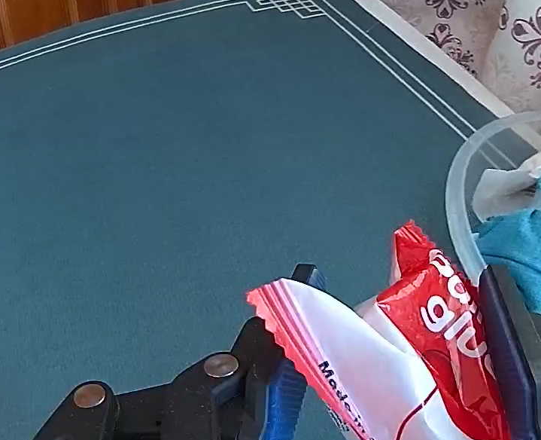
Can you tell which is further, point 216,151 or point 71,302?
point 216,151

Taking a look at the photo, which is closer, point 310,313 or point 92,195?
point 310,313

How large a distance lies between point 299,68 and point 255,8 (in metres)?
0.12

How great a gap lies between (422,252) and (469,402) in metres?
0.04

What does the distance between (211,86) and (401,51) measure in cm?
18.0

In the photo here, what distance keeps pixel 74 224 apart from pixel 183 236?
3.01 inches

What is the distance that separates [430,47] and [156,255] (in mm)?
325

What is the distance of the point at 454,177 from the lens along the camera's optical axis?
0.825 ft

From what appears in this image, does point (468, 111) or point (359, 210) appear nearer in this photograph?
point (359, 210)

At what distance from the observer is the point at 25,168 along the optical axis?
310 millimetres

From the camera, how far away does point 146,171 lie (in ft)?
1.01

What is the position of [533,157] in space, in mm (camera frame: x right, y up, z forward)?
(164, 37, 255)

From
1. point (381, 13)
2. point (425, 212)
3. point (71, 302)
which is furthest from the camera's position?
point (381, 13)

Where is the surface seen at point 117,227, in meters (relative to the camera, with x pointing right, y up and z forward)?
(-0.096, -0.007, 0.279)

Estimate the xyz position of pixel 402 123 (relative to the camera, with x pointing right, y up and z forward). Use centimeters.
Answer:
(9.9, 7.3, 33.5)

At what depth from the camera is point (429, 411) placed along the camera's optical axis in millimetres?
83

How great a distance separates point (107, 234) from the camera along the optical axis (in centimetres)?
27.6

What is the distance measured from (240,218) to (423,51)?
0.26 metres

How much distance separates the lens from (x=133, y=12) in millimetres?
451

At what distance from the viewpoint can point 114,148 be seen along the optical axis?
323mm

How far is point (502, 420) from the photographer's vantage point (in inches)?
3.19

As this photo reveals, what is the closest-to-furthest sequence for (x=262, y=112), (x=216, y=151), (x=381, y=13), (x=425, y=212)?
(x=425, y=212) < (x=216, y=151) < (x=262, y=112) < (x=381, y=13)

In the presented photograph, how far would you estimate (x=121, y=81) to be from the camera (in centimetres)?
37.2
